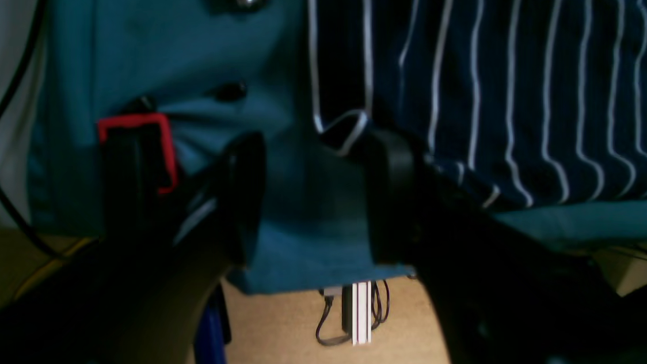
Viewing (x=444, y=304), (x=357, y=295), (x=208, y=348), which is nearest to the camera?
(x=444, y=304)

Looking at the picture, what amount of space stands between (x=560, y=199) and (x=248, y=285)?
0.644 ft

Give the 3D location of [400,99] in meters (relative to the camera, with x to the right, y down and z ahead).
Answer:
(0.042, -0.045, 0.171)

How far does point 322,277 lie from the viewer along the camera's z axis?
16.2 centimetres

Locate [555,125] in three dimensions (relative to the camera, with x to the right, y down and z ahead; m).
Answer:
(0.150, -0.036, 0.199)

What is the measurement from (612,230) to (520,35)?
0.504 ft

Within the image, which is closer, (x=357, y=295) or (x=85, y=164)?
(x=85, y=164)

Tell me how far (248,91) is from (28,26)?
97 mm

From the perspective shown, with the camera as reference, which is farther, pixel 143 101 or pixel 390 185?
pixel 143 101

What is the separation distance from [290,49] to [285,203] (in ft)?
0.256

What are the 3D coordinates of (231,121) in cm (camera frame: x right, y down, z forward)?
(-4.6, -3.0, 15.6)

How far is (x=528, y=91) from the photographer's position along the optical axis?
194 millimetres

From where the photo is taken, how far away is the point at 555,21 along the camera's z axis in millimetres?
193

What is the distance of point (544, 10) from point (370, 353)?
41.59 inches

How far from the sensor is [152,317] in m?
0.063

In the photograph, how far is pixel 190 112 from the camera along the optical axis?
0.151 metres

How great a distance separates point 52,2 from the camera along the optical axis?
128 millimetres

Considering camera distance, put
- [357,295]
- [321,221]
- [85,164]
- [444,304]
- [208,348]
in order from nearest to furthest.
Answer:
1. [444,304]
2. [85,164]
3. [321,221]
4. [208,348]
5. [357,295]

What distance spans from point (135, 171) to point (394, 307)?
40.77 inches

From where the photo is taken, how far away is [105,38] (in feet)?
0.452

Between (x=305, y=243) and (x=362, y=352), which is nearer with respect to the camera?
(x=305, y=243)

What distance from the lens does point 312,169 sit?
6.52 inches

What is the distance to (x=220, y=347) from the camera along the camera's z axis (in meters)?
0.211
